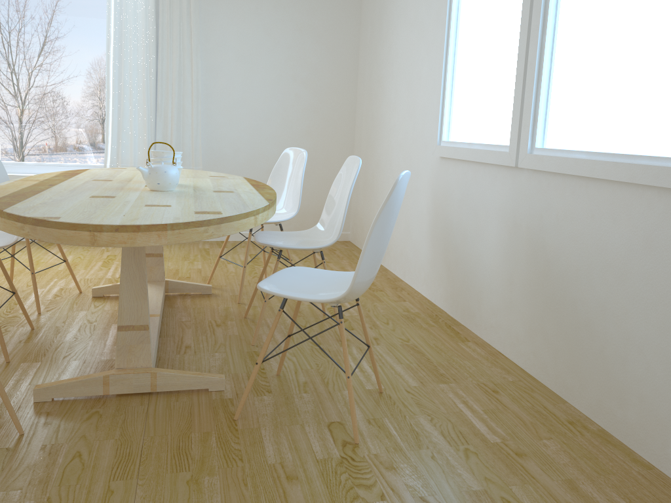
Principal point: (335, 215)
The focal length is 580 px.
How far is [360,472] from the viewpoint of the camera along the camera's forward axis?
1762mm

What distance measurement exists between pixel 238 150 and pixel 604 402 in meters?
3.69

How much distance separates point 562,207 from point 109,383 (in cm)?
189

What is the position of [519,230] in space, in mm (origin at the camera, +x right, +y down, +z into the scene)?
(843, 70, 2651)

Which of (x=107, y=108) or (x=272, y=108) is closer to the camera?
(x=107, y=108)

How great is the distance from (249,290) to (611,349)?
7.19 ft

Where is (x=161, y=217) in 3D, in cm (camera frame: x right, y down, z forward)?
(-55, 1, 183)

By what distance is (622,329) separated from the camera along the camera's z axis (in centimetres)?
202

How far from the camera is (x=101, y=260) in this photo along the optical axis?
4.21 metres

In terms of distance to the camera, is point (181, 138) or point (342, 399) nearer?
point (342, 399)

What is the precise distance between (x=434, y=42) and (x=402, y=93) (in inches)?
23.2

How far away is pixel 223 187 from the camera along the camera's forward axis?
109 inches

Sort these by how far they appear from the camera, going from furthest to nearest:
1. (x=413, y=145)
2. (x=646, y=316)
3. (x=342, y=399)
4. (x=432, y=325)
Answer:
(x=413, y=145) > (x=432, y=325) > (x=342, y=399) > (x=646, y=316)

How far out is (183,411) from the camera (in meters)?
2.08

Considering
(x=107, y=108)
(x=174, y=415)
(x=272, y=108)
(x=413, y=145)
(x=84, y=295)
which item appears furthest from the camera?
(x=272, y=108)

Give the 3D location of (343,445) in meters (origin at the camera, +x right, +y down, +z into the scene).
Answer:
(0.03, 0.76, 1.91)

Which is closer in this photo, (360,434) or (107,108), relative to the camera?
(360,434)

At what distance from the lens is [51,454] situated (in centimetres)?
178

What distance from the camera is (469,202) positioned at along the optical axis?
313 cm

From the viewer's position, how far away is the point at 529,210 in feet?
8.47

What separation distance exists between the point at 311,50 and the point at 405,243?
2067 mm

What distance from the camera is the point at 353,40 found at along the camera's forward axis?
516 cm

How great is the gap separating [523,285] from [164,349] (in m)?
1.65
